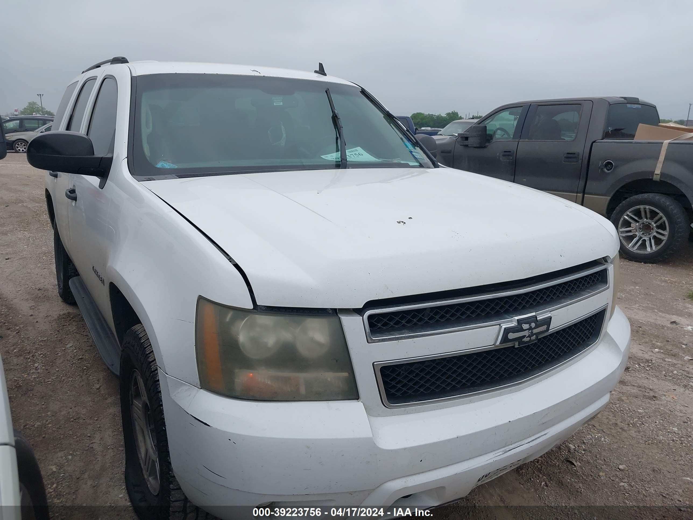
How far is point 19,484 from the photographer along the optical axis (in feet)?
4.06

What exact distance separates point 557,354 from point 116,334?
1828mm

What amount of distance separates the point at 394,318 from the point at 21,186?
43.1ft

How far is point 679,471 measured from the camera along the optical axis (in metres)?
2.47

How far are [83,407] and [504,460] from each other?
7.74 feet

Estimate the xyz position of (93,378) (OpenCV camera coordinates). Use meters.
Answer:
(-1.55, 0.73, 3.24)

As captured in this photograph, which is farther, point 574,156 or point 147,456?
point 574,156

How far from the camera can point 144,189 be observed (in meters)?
2.05

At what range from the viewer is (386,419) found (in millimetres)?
1486

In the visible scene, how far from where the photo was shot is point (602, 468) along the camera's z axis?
2479 millimetres

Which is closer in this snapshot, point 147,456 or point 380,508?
point 380,508

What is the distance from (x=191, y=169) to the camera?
2391mm

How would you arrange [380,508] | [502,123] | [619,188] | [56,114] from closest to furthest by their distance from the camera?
[380,508]
[56,114]
[619,188]
[502,123]

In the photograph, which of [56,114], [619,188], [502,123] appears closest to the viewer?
[56,114]

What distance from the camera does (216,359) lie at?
144 cm

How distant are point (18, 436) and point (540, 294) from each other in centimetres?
160

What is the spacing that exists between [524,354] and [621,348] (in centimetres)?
61

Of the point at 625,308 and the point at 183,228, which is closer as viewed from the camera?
the point at 183,228

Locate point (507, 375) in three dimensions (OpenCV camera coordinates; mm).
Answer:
(507, 362, 1663)

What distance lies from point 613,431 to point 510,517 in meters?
0.99

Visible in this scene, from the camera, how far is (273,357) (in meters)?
1.44

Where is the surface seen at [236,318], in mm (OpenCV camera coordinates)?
(-298, 158, 1428)

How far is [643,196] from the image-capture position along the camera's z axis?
19.5ft
